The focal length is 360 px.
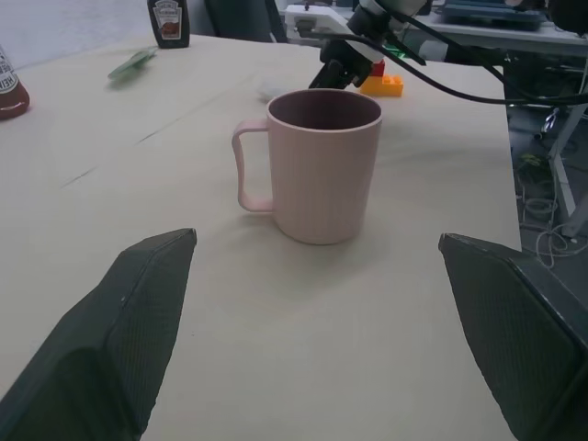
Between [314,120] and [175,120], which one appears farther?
[175,120]

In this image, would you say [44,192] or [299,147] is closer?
[299,147]

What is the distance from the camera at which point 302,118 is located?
0.911 feet

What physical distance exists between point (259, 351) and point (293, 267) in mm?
67

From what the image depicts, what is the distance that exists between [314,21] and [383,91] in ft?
0.686

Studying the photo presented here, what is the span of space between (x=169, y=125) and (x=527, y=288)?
0.458 meters

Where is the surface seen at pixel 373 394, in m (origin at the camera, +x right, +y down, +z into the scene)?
(0.040, 0.087, 0.181)

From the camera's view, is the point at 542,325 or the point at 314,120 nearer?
the point at 542,325

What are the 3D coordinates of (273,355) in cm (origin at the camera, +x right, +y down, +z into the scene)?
(-1.1, 7.3, 19.9)

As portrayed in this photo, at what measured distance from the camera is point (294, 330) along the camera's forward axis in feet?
0.694

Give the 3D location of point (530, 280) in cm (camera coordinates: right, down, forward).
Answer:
(4.4, 1.1, 6.7)

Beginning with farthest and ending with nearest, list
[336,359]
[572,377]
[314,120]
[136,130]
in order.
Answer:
1. [136,130]
2. [314,120]
3. [336,359]
4. [572,377]

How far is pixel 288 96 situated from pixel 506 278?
0.223m

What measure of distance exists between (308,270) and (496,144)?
0.962ft

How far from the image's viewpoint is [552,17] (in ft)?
1.067

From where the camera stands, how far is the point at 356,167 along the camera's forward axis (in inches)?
9.25

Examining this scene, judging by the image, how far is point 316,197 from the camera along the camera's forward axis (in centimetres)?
24.4

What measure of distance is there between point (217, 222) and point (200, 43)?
2.230 feet

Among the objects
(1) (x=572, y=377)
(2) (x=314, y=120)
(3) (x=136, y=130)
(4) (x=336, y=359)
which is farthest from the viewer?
(3) (x=136, y=130)

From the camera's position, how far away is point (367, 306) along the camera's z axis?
225 millimetres

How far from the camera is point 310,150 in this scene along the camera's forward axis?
22.1cm

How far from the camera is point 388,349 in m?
0.201

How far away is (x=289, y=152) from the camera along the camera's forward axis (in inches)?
9.00
